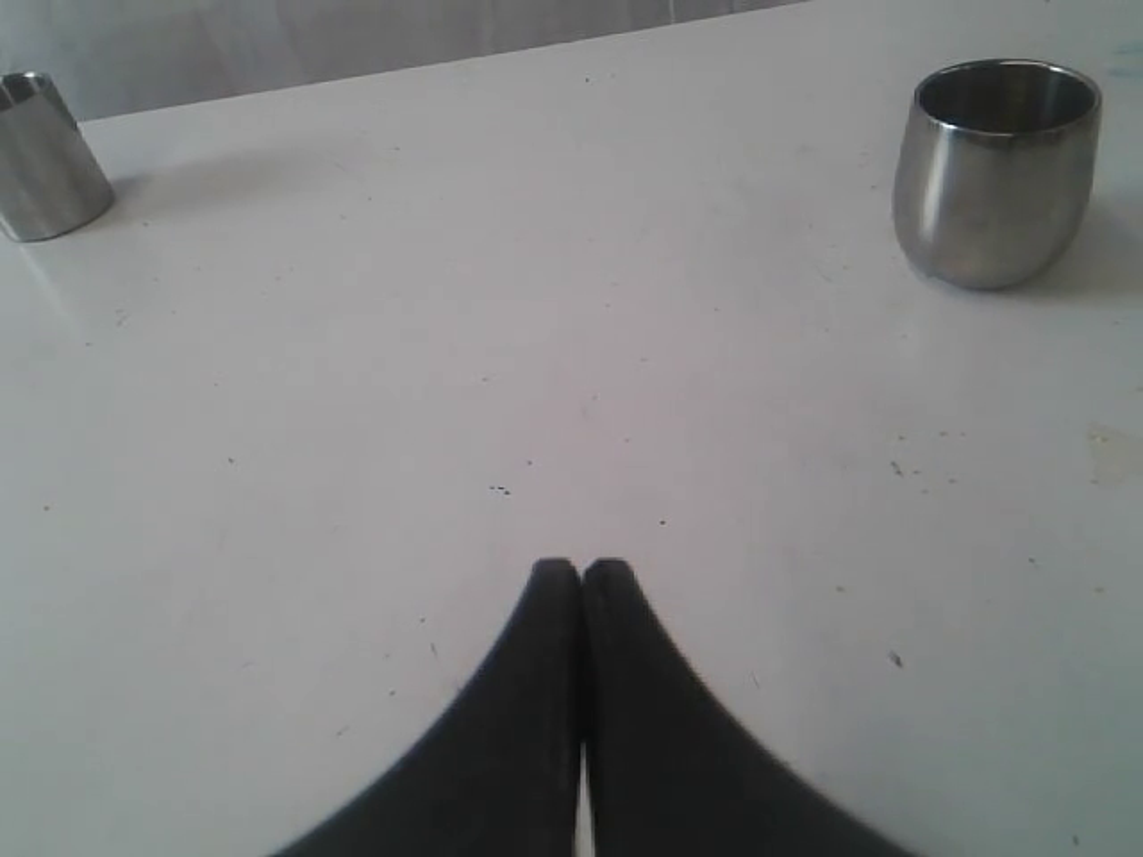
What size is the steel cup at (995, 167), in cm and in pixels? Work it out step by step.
True span ≈ 9.8 cm
Edge pixels: (979, 289), (1010, 59)
Span in the image = √((1010 − 979)² + (289 − 59)²) = 232 px
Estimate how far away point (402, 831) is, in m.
0.061
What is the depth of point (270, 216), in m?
0.527
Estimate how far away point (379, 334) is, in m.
0.411
